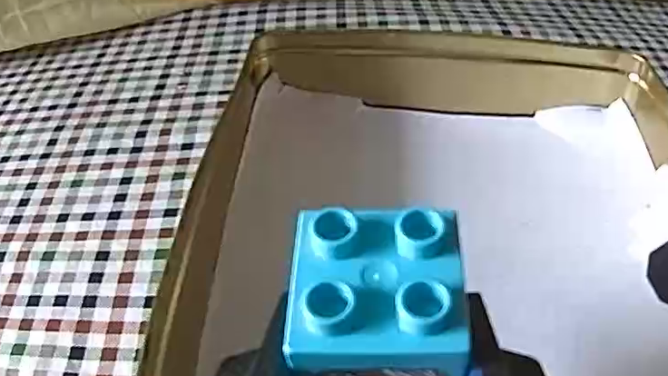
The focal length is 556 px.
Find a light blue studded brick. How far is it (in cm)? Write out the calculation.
Position in the image: (375, 294)
Opposite edges: (286, 314), (466, 314)
Apparent size = 466 − 286 = 180 px
Actual size ≈ 3.1 cm
Distance = focal length × actual size ÷ apparent size = 556 × 3.1 ÷ 180 = 9.6 cm
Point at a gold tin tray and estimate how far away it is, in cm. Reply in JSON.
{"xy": [214, 185], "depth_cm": 20.4}
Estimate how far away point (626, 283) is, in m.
0.207
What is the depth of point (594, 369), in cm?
17.7
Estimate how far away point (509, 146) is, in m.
0.271
